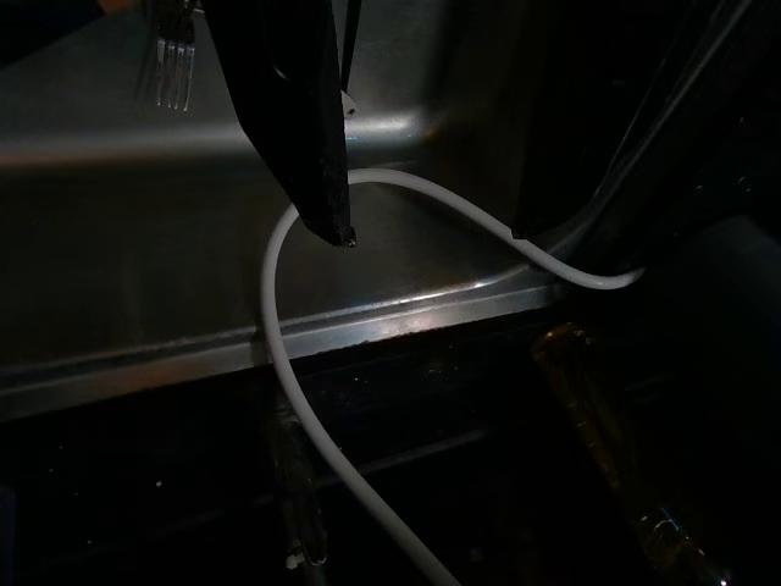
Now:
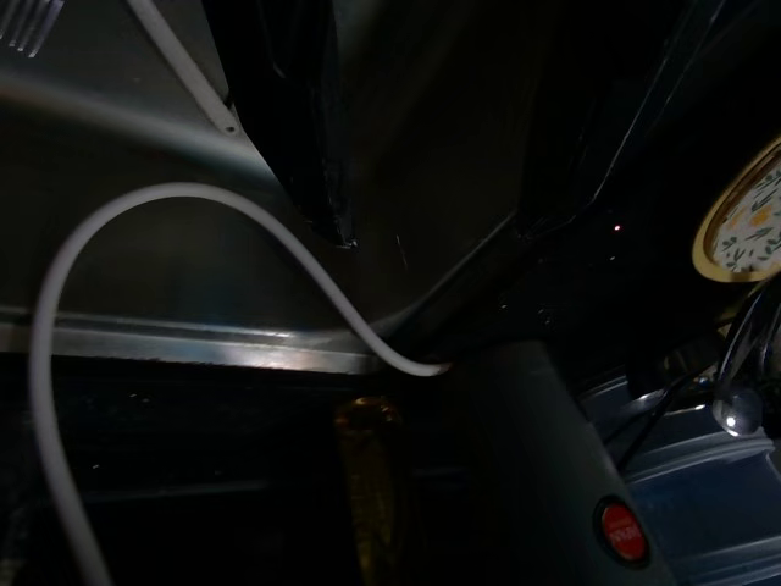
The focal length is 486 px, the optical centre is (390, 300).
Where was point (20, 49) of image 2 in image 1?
[175, 107]
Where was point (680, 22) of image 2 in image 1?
on the gripper
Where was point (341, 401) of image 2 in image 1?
[534, 337]
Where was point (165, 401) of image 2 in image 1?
[380, 377]
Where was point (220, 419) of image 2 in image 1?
[428, 382]
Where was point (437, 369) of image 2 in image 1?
[631, 277]
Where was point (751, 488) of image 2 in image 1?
out of view
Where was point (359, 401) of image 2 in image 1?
[549, 333]
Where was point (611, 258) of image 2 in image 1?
out of view
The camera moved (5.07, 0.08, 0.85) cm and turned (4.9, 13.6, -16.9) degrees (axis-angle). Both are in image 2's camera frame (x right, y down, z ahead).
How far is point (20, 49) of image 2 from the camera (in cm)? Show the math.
Same point in image 1: (175, 107)
Lens distortion: small
Corrected for the turn = (175, 107) rotated by (-4.9, -13.6, 16.9) degrees = (102, 56)
Disparity in x = 102 - 20 = 82 px
Pixels from centre = 102 - 390 = -288 px
Depth = (focal length * move right - pixels from centre * move ahead) / disparity = (486 * 5.07 - (-288) * 0.85) / 82 = (2464.02 - (-244.8)) / 82 = 2708.82 / 82 = 33.0 cm
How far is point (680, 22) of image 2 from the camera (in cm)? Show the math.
Same point in image 1: it moves with the camera, so can't triangulate
Depth: about 6.0 cm
